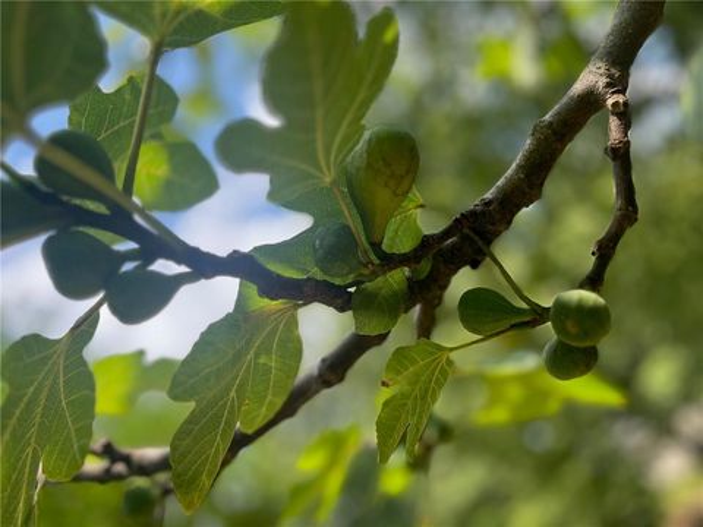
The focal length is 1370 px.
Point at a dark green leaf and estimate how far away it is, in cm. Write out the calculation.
Location: (230, 387)
Edge pixels: (177, 495), (274, 302)
Apparent size = √((274 - 177)² + (495 - 302)²) = 216 px
Real size ≈ 10.3 cm
Distance = focal length · real size / apparent size = 1370 · 10.3 / 216 = 65.3 cm
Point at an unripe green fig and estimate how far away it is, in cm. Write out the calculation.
Location: (381, 176)
Edge pixels: (369, 240), (391, 129)
Apparent size = √((391 - 369)² + (240 - 129)²) = 113 px
Real size ≈ 4.9 cm
Distance = focal length · real size / apparent size = 1370 · 4.9 / 113 = 59.4 cm
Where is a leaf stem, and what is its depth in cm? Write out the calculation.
Location: (141, 119)
Edge pixels: (126, 193), (157, 41)
Apparent size = √((157 - 126)² + (193 - 41)²) = 155 px
Real size ≈ 6.6 cm
Distance = focal length · real size / apparent size = 1370 · 6.6 / 155 = 58.3 cm
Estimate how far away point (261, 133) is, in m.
0.547
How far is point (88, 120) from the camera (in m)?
0.654
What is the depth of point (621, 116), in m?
0.660
